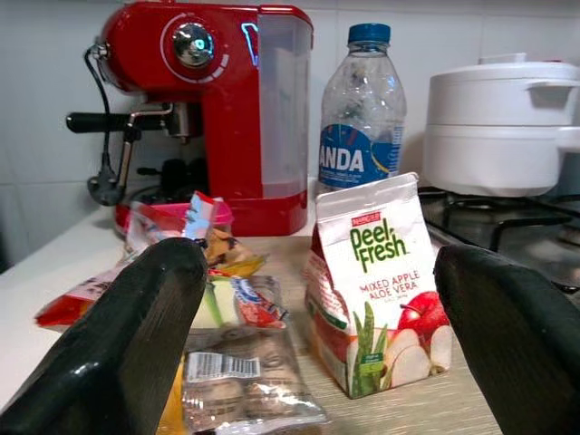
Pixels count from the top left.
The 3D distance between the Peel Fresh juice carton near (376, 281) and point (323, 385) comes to 0.064 metres.
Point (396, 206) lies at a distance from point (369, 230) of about 0.021 metres.
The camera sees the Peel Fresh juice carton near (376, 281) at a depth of 0.203 metres.
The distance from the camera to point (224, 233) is 0.265 metres.
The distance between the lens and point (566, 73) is 0.436 metres.
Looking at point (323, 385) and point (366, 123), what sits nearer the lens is point (323, 385).
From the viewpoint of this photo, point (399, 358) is 0.196 metres away.
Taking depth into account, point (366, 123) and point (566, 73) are 0.346 metres apart.
